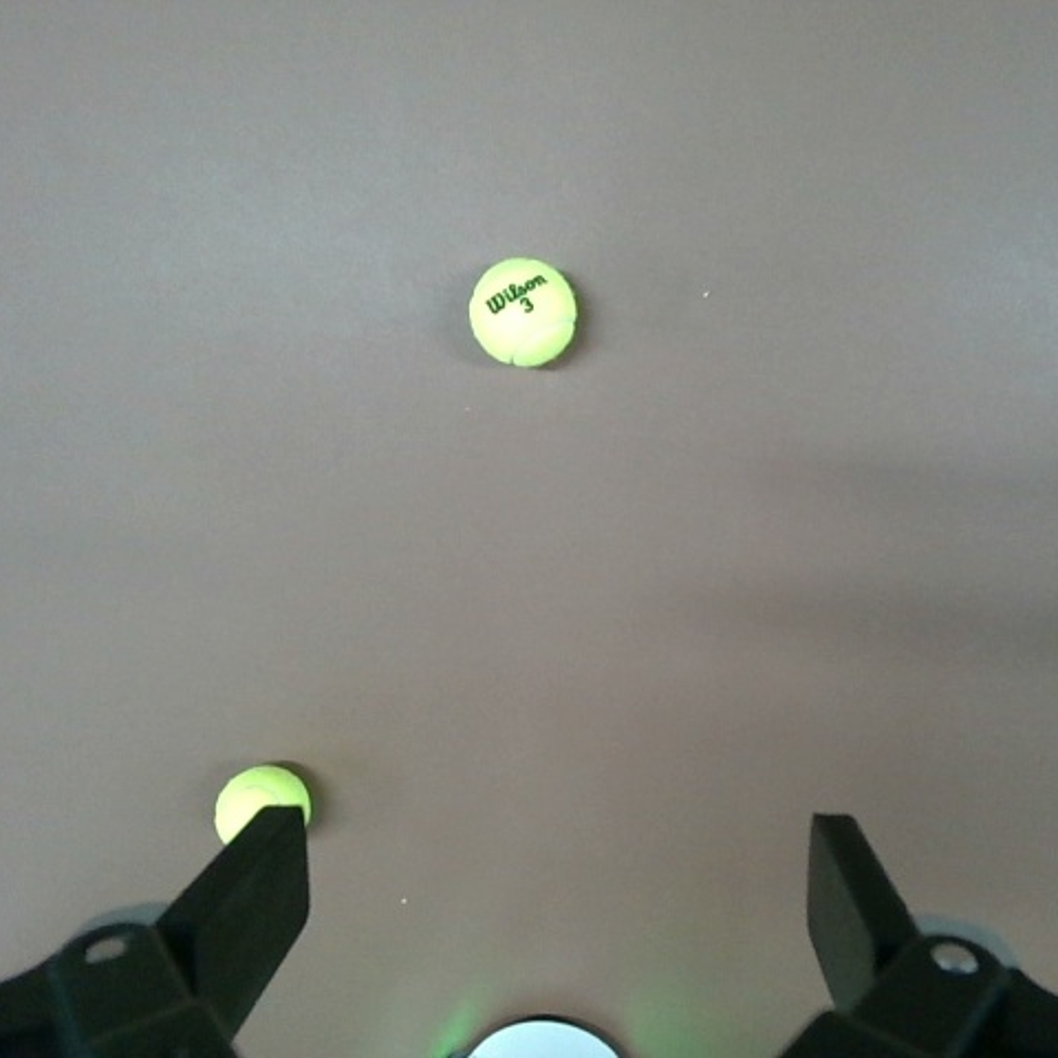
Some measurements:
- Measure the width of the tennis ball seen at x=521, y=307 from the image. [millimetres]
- Approximately 68 mm.
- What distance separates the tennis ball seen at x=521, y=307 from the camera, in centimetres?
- Approximately 53.6 cm.
